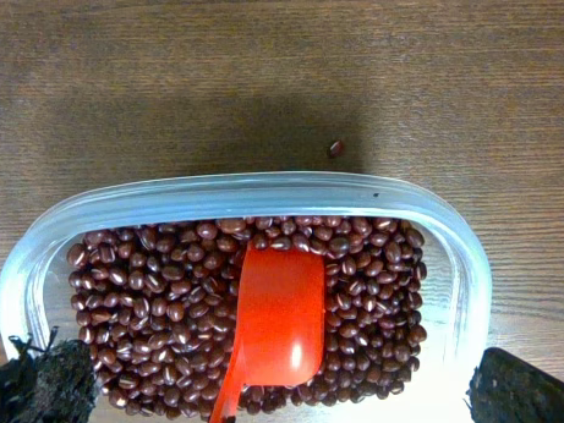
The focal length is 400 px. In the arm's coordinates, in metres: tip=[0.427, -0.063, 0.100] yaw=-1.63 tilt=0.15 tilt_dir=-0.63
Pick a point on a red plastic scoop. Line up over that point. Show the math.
Red plastic scoop: at (280, 319)
Where the gripper would land: (278, 279)
Offset right in the image: about 0.000 m
Offset up in the image: about -0.012 m
Image right, in the arm's axes = (cos(yaw), sin(yaw)) = (cos(-1.63), sin(-1.63)) = (-0.059, -0.998)
Image up, in the arm's axes = (-sin(yaw), cos(yaw)) = (0.998, -0.059)
Move = offset right * image right + offset up * image up = 0.000 * (-0.059, -0.998) + (-0.012) * (0.998, -0.059) = (-0.012, 0.001) m
Goal = tip + move = (0.427, -0.063) + (-0.012, 0.001) = (0.415, -0.062) m
Distance to move = sqrt((-0.012)^2 + 0.001^2) = 0.012 m
Lined up to begin with (within 0.02 m)? 0.012 < 0.02, so yes
